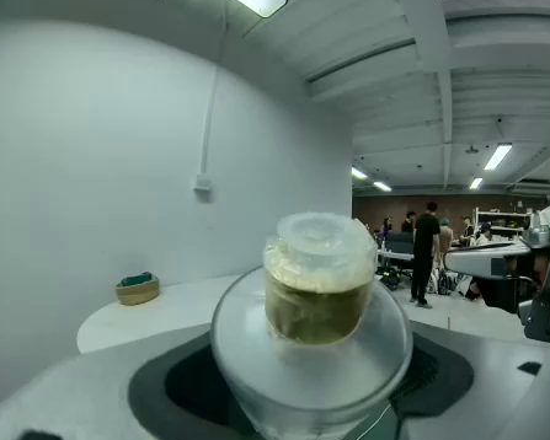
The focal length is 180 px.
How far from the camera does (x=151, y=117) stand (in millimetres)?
882

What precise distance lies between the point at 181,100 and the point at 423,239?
3315 mm

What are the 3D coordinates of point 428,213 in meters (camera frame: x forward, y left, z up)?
(2.447, -2.521, 0.144)

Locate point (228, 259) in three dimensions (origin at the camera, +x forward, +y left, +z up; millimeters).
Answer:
(1217, 313, -262)

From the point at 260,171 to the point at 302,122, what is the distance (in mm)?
745

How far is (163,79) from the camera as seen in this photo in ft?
2.900

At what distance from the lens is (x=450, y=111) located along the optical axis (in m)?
1.319

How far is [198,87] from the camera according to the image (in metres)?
1.031

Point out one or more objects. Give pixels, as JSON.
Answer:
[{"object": "small frosted bottle", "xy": [311, 339]}]

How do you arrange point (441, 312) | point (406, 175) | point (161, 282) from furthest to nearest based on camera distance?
1. point (406, 175)
2. point (441, 312)
3. point (161, 282)

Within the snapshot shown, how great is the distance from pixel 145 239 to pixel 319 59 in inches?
77.35

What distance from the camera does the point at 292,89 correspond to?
1.572 metres

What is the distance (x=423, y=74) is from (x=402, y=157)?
8.182ft

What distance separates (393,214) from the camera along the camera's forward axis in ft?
15.180

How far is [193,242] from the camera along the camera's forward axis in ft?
3.512

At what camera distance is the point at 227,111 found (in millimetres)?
1175

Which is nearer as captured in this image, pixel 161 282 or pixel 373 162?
pixel 161 282

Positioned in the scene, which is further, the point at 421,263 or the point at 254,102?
the point at 421,263
